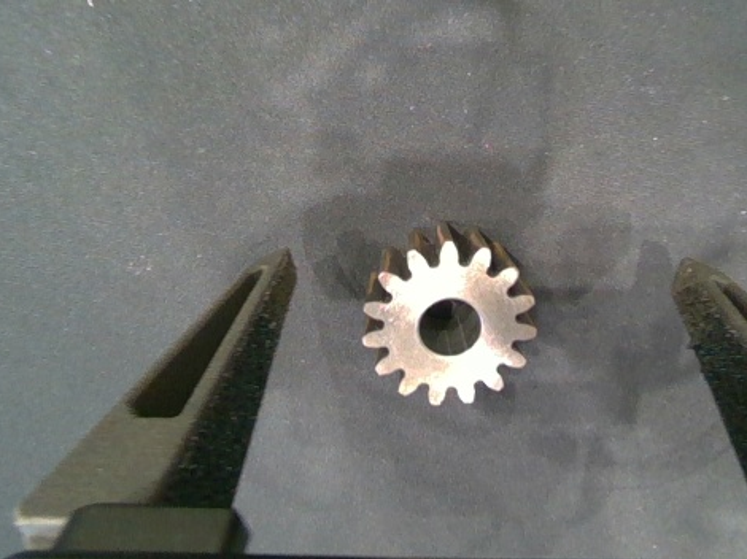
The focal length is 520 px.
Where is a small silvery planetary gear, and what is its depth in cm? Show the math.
Position in the image: (450, 299)
Edge pixels: (408, 251), (482, 382)
Span in pixels = √((482 − 408)² + (382 − 251)²) = 150 px
Real span ≈ 3.8 cm
Depth = focal length × real span / span in pixels = 520 × 3.8 / 150 = 13.2 cm
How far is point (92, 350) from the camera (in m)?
0.14
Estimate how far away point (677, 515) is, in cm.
18.1
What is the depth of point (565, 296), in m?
0.15
